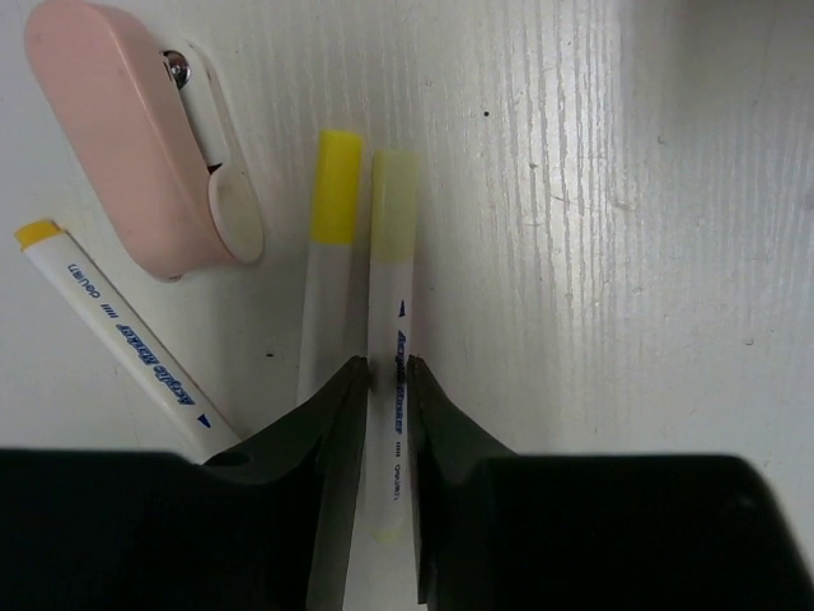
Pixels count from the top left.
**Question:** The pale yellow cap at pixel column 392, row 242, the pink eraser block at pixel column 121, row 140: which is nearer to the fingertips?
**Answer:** The pale yellow cap.

